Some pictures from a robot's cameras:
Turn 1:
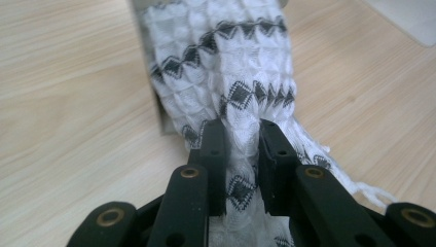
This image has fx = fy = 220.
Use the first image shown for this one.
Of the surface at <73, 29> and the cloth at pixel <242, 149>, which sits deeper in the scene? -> surface at <73, 29>
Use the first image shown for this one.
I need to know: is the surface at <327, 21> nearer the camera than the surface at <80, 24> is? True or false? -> False
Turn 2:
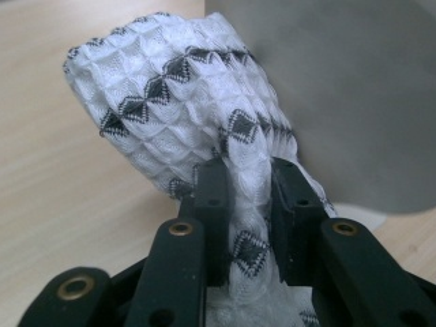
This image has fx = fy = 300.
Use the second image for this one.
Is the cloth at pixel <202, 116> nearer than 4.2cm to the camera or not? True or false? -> False
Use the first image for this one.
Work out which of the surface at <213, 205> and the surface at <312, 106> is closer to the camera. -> surface at <213, 205>
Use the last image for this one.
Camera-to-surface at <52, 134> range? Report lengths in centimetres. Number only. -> 23.4
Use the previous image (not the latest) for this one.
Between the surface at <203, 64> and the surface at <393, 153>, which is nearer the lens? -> surface at <203, 64>
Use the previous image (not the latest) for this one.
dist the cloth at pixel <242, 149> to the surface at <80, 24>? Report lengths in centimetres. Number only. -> 15.6
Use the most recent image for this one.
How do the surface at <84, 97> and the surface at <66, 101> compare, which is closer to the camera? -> surface at <84, 97>
